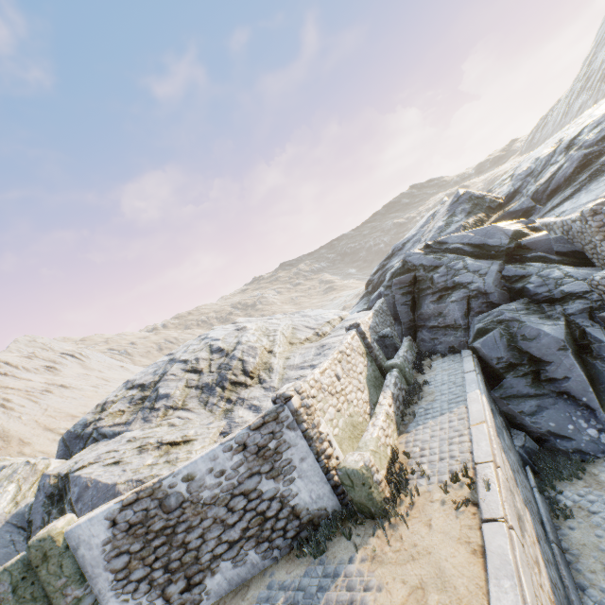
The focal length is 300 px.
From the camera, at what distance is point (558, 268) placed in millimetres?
11250

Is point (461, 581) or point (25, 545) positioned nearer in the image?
point (461, 581)

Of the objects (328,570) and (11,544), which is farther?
(11,544)

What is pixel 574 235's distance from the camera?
1145 centimetres

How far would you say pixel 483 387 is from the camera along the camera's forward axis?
9594mm

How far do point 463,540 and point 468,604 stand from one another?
3.30 ft

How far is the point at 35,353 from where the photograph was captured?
62.9 m

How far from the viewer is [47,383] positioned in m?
44.6

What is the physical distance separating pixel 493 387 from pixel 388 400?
4.54m

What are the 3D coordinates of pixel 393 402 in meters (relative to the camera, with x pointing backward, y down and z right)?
(-10.07, 3.32, 3.04)

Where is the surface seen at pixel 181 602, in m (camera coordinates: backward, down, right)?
(-6.68, 6.63, -2.68)

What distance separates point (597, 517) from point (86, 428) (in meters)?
18.9

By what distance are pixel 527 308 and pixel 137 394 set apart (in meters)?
18.4

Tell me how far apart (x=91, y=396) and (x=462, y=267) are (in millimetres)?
49728

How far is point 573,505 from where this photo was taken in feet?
26.5

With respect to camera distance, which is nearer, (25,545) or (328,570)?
(328,570)

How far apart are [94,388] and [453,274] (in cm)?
5313

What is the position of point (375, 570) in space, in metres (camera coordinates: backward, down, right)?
(-5.47, 4.84, 1.32)

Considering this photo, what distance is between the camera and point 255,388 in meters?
13.6

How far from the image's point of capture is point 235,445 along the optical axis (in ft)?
23.1

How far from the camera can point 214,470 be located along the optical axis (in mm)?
6973

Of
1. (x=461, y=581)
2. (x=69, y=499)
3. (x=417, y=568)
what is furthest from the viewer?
(x=69, y=499)

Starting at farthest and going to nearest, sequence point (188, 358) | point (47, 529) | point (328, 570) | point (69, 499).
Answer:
point (188, 358)
point (69, 499)
point (47, 529)
point (328, 570)
